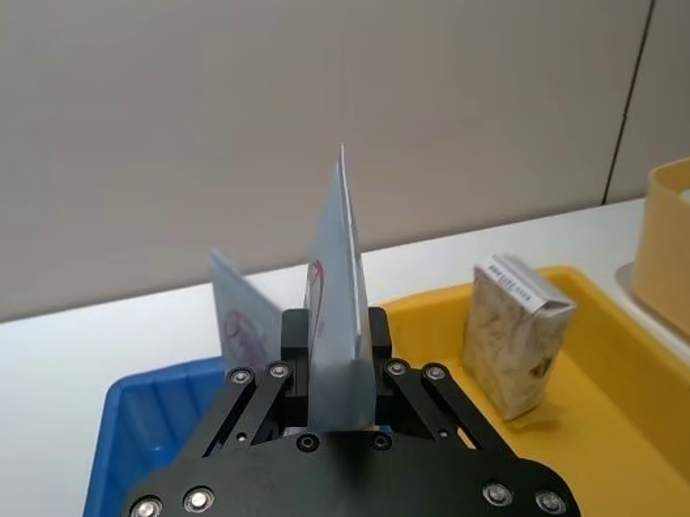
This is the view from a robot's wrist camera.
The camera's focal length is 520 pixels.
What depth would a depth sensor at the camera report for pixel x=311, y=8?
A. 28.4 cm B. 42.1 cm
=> B.
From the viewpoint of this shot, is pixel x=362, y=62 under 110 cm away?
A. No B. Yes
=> B.
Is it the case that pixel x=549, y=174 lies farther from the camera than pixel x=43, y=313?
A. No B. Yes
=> B.
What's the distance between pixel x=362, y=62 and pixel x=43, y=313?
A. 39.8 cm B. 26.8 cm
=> A.
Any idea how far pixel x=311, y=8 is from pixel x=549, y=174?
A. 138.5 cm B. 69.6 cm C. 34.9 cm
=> C.
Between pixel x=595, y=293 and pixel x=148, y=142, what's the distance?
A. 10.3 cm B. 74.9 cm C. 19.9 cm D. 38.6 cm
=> D.
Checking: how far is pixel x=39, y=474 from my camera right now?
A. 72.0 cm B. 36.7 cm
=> B.
